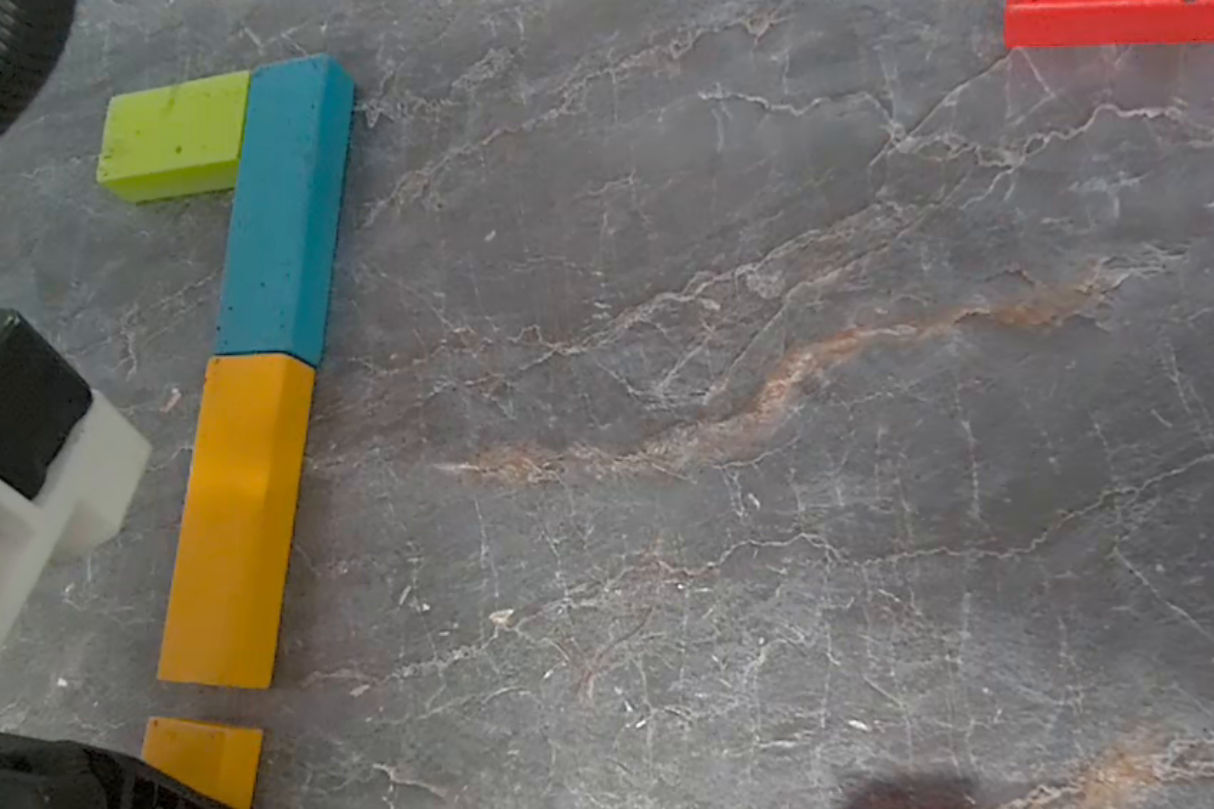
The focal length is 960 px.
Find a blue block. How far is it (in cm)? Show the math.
Position in the image: (299, 95)
Endpoints: (268, 352), (304, 60)
Size in the image = sqrt((304 - 268)**2 + (352 - 60)**2) = 294 px
True size ~ 8.8 cm
Distance = focal length * true size / size in the image = 960 * 8.8 / 294 = 28.7 cm
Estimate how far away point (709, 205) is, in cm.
25.9
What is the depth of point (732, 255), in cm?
25.5
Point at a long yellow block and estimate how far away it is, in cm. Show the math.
Position in the image: (261, 387)
Endpoints: (183, 511), (292, 527)
Size in the image = sqrt((292 - 183)**2 + (527 - 511)**2) = 110 px
True size ~ 3.3 cm
Distance = focal length * true size / size in the image = 960 * 3.3 / 110 = 28.8 cm
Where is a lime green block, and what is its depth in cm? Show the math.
Position in the image: (175, 131)
Endpoints: (167, 86), (183, 195)
Size in the image = sqrt((183 - 167)**2 + (195 - 86)**2) = 110 px
True size ~ 3.5 cm
Distance = focal length * true size / size in the image = 960 * 3.5 / 110 = 30.5 cm
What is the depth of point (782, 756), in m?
0.226
